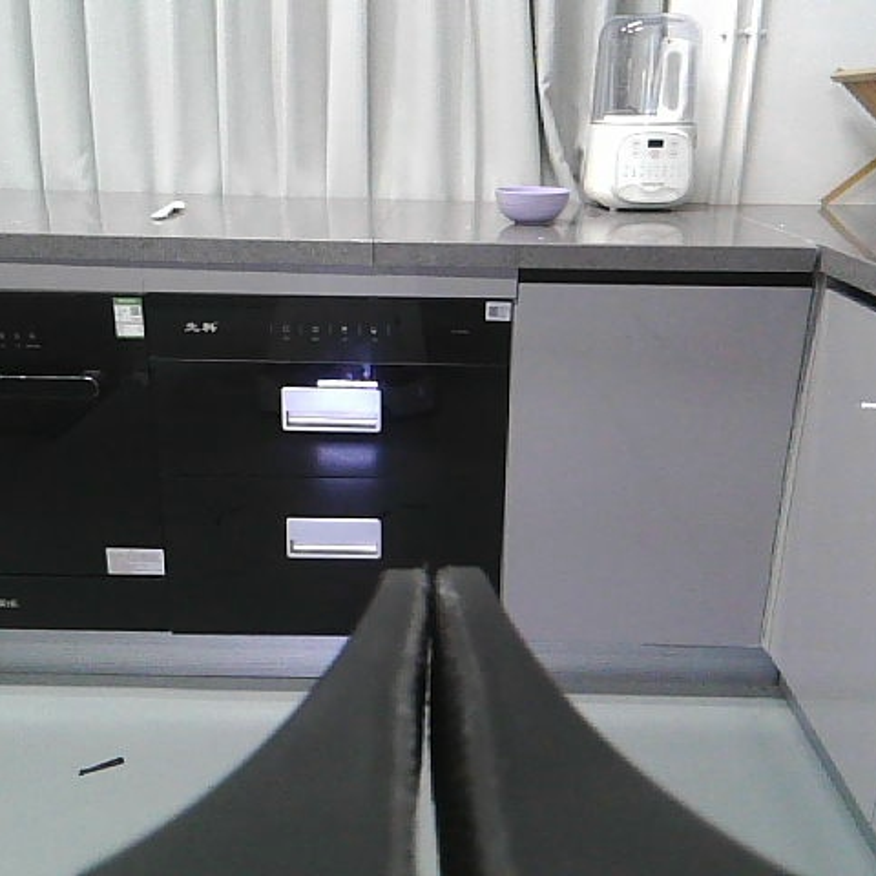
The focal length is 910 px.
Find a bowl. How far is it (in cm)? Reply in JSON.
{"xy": [531, 205], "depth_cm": 155.0}
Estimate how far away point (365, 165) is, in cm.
196.6
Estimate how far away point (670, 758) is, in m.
1.51
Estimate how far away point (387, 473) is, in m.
1.53
